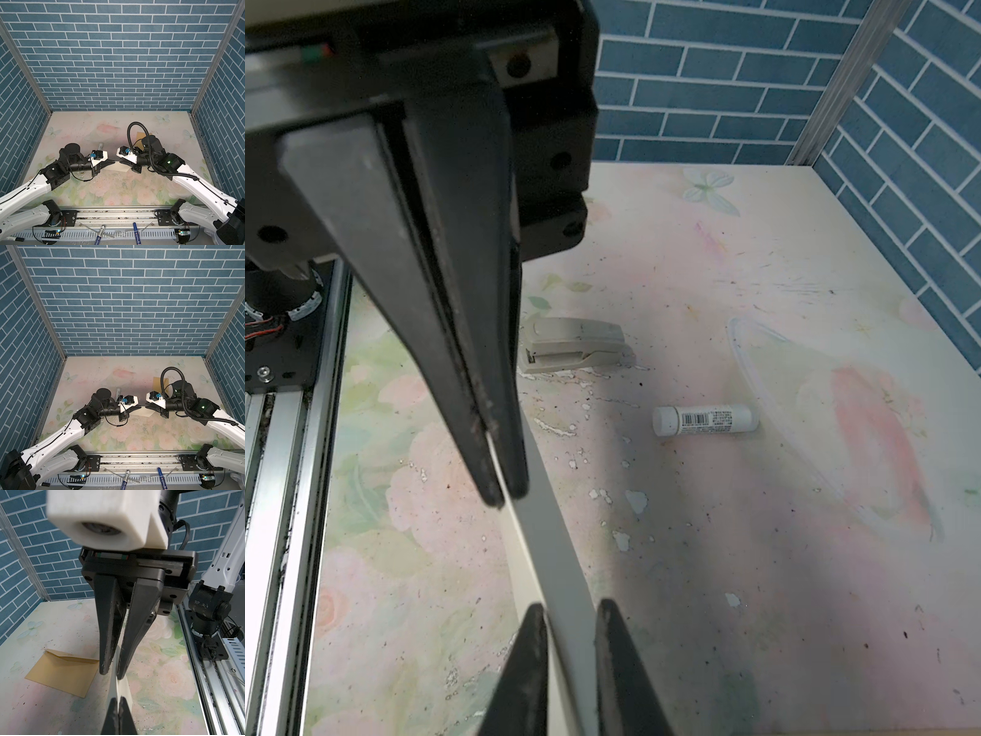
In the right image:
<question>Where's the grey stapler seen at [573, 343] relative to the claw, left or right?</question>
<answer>right</answer>
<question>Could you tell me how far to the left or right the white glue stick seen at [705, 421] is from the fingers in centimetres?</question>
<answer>13 centimeters right</answer>
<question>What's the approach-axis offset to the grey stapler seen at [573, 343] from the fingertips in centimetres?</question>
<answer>31 centimeters</answer>
